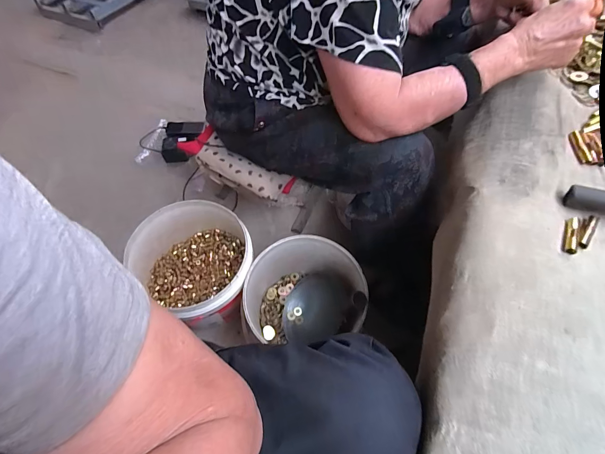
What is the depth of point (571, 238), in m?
0.315
